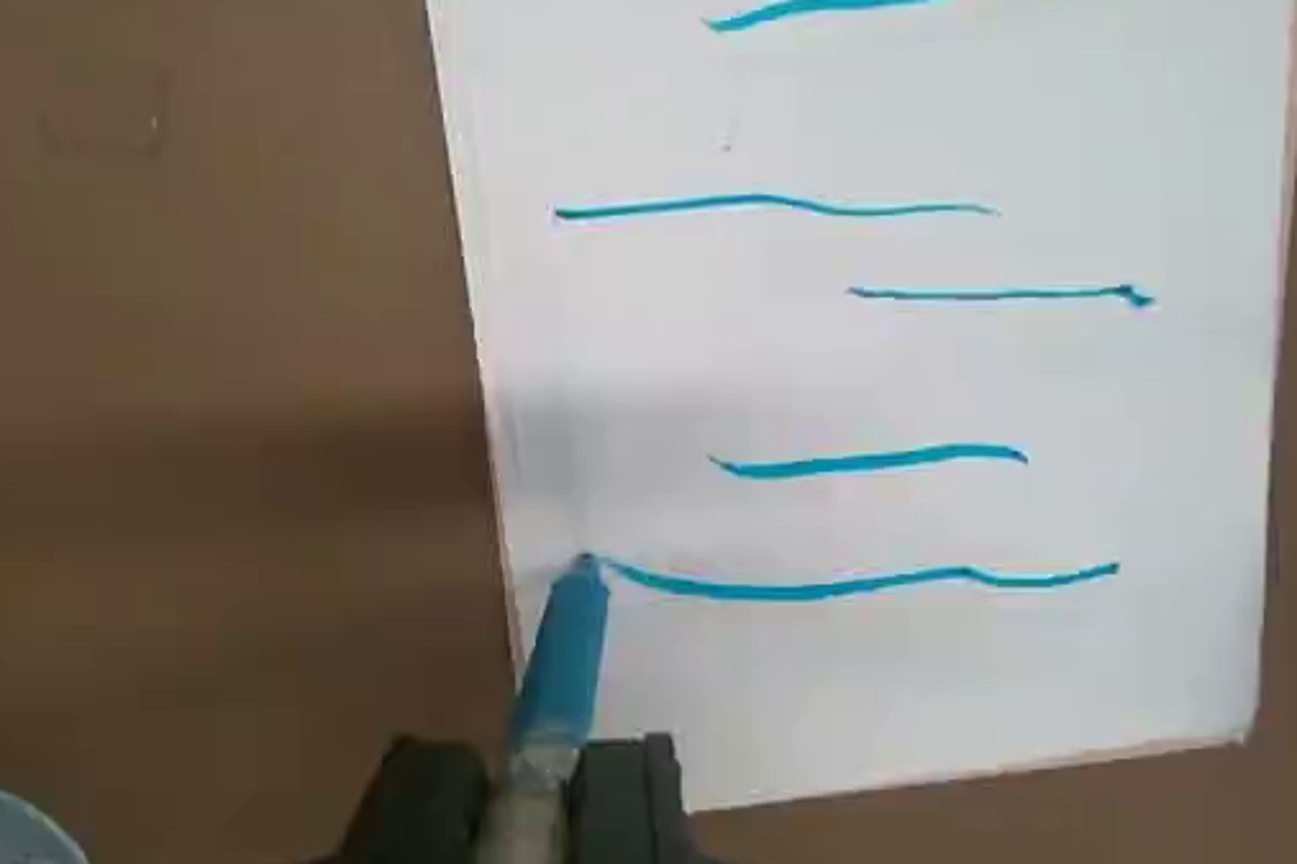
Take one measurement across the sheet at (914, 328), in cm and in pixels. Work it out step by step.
Physical size ≈ 22.1 cm
Opposite edges: (475, 328), (1277, 328)
Size in pixels = 1277 - 475 = 802 px
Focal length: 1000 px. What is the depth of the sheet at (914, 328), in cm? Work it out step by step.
Depth = focal length × physical size / size in pixels = 1000 × 22.1 / 802 = 27.6 cm
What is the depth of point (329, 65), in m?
0.24
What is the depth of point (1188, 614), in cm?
29.3
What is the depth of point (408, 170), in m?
0.25
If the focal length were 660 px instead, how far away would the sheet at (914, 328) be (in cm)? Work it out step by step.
Depth = focal length × physical size / size in pixels = 660 × 22.1 / 802 = 18.2 cm
